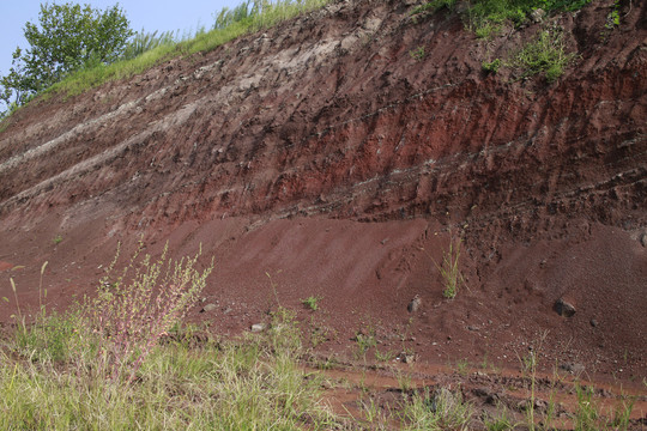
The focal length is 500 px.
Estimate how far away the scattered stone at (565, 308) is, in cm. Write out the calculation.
Opposite edges: (554, 303), (575, 313)
Actual size ≈ 20.6 cm
Size in the image = sqrt((575 - 554)^2 + (313 - 303)^2) = 23 px
Distance = focal length * actual size / size in the image = 500 * 20.6 / 23 = 447.8 cm
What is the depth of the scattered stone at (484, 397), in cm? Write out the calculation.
Opposite edges: (472, 389), (498, 401)
Actual size ≈ 18.0 cm
Size in the image = sqrt((498 - 472)^2 + (401 - 389)^2) = 29 px
Distance = focal length * actual size / size in the image = 500 * 18.0 / 29 = 310.3 cm
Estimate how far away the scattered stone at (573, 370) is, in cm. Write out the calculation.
Opposite edges: (559, 366), (585, 370)
Actual size ≈ 20.0 cm
Size in the image = sqrt((585 - 559)^2 + (370 - 366)^2) = 26 px
Distance = focal length * actual size / size in the image = 500 * 20.0 / 26 = 384.6 cm
